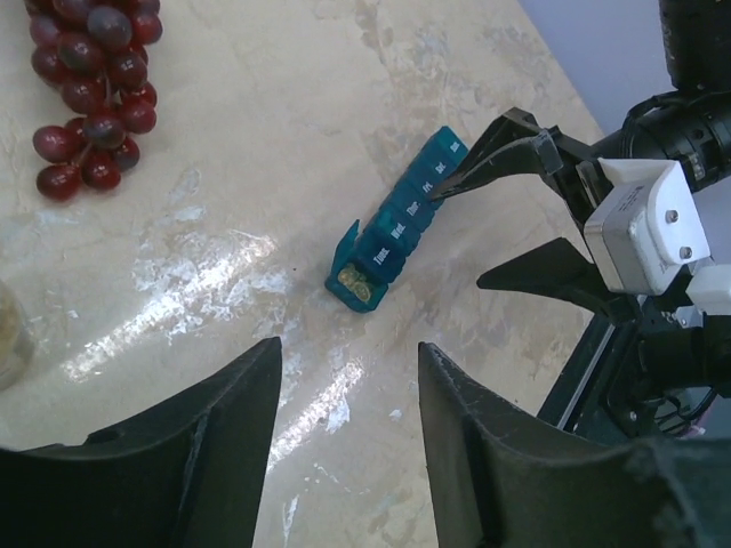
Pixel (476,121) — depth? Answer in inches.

18.8in

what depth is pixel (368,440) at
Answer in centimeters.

31.5cm

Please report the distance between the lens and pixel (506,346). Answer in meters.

0.411m

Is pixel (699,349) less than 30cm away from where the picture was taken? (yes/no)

no

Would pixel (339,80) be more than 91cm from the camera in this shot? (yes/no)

no

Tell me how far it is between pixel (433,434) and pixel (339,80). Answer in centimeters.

35.8cm

